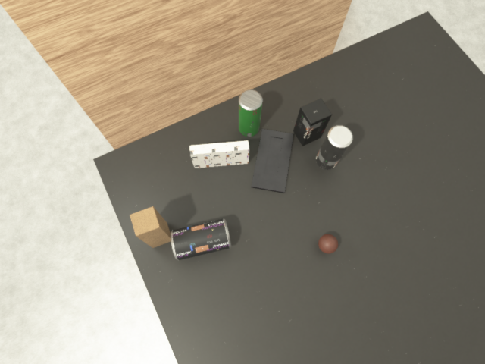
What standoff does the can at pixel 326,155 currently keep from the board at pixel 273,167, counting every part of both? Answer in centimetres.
6.3
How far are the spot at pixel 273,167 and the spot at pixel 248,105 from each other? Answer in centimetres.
17.2
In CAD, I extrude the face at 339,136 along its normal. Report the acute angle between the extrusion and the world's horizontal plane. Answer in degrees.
90
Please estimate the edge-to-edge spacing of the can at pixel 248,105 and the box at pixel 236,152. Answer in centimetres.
5.0
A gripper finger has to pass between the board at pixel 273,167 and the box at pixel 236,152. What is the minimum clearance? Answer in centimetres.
1.8
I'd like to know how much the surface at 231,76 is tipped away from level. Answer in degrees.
90
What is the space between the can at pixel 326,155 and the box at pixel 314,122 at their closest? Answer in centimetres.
3.3
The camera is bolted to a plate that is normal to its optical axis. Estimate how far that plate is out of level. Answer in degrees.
20
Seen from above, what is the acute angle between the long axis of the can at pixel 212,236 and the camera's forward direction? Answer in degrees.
75
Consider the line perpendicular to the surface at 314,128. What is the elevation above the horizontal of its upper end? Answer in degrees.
0
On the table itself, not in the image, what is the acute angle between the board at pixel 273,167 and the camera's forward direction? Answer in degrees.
9
